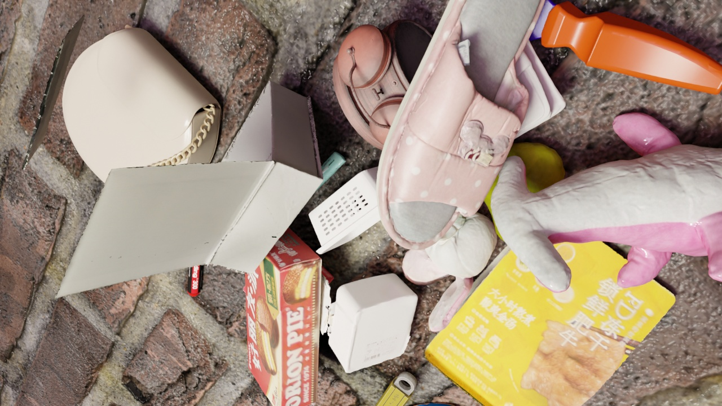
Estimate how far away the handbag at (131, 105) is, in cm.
70.8
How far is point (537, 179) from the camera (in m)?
0.505
